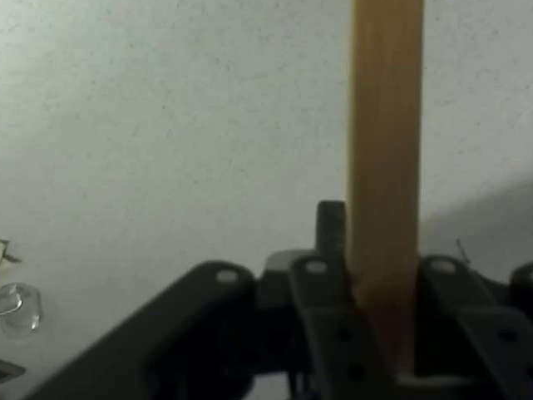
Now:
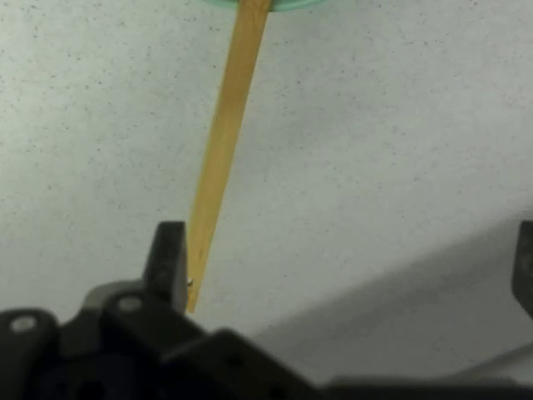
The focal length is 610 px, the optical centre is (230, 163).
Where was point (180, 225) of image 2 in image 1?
on the gripper
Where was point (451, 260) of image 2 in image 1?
out of view
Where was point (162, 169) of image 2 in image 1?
[284, 10]
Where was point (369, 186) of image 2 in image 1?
out of view
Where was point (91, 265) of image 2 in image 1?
[200, 146]
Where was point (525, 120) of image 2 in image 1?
out of view
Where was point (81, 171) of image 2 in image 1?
[172, 20]
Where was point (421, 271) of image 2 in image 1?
out of view
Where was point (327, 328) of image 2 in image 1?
[509, 218]
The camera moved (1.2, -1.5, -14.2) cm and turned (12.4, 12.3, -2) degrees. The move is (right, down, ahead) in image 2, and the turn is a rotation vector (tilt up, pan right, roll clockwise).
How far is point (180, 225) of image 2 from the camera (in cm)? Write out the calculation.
Match in image 1: it moves with the camera, so can't triangulate
Estimated depth ≈ 14.7 cm
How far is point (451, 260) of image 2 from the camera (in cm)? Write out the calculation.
Match in image 1: out of view, so can't triangulate
Estimated depth ≈ 61.5 cm
